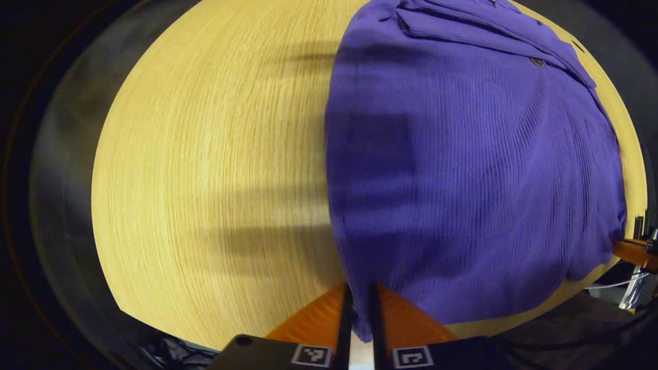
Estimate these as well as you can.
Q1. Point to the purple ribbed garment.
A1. (466, 167)

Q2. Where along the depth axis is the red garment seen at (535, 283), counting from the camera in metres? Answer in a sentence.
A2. This photo doesn't show any red garment.

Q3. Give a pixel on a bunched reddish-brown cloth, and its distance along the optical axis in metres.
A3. I can't answer that: there isn't a bunched reddish-brown cloth in the photo.

